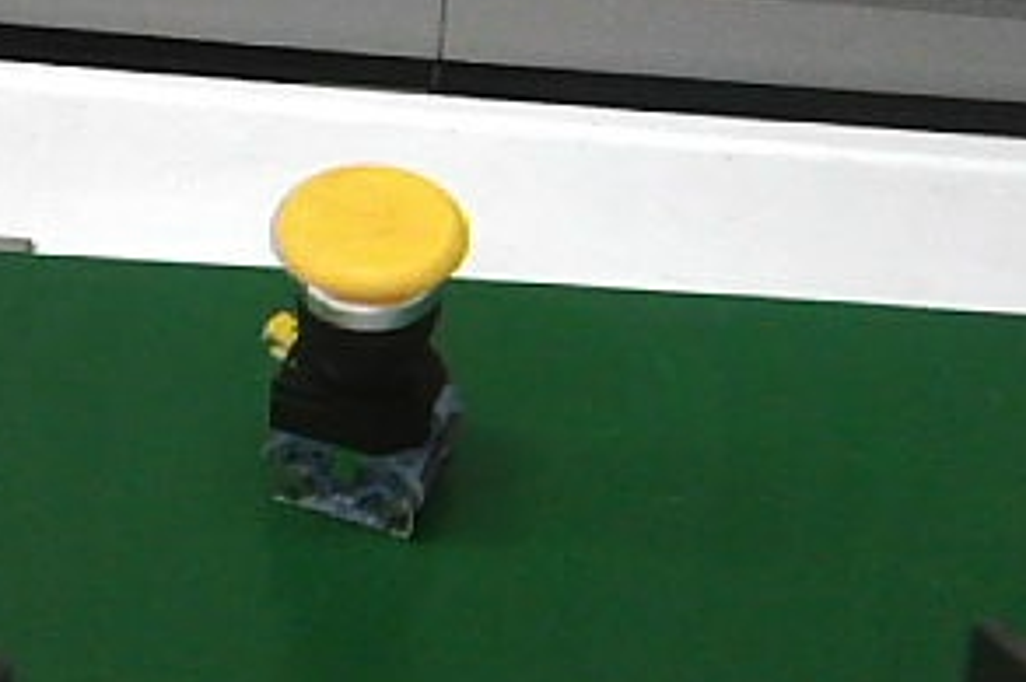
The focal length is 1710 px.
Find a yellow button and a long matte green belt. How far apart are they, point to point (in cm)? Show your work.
Yellow button: at (365, 232), depth: about 32.5 cm
Long matte green belt: at (709, 554), depth: about 37.1 cm
Difference across the image: about 9.7 cm
Depth difference = 37.1 - 32.5 = 4.6 cm
Straight-line distance = sqrt(difference across the image^2 + depth difference^2) = sqrt(9.7^2 + 4.6^2) = 10.7 cm
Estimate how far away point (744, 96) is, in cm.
61.5
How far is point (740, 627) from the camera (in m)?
0.36
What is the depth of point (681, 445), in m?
0.39
